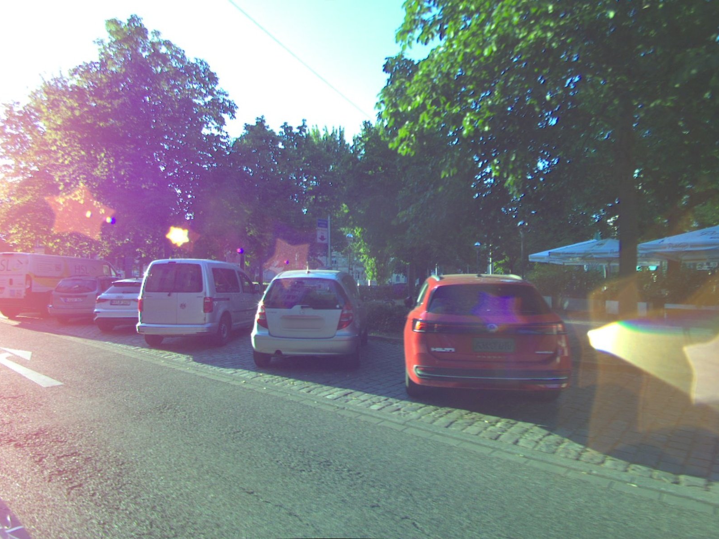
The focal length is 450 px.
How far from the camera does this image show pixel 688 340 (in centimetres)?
982

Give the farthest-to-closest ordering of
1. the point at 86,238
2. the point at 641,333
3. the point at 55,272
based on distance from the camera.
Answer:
1. the point at 86,238
2. the point at 55,272
3. the point at 641,333

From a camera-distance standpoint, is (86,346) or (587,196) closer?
(86,346)

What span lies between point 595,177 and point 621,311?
401 centimetres

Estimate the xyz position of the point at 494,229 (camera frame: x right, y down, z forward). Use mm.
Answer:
(2725, -794, 9254)

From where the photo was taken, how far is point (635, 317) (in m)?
7.76

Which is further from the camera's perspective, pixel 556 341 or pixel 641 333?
pixel 641 333

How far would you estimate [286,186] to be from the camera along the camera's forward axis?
69.7 feet

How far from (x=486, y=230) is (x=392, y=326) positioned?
318 cm

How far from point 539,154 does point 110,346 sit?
30.8ft

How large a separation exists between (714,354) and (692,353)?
0.35 meters

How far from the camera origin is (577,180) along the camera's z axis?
35.8ft

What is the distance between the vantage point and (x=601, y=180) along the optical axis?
34.2 ft

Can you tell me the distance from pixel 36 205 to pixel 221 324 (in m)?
16.2

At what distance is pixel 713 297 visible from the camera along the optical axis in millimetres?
12951

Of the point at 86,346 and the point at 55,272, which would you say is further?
the point at 55,272

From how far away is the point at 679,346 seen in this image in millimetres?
8905

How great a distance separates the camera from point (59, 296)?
516 inches

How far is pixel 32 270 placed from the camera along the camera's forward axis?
14819mm

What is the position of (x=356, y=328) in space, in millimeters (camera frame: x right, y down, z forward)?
(-61, 888, 6942)

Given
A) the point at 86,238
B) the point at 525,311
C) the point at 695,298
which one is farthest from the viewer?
the point at 86,238

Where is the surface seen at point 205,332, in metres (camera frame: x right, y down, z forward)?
(-3.02, 1.19, 8.62)

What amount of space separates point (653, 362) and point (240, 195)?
14218 mm
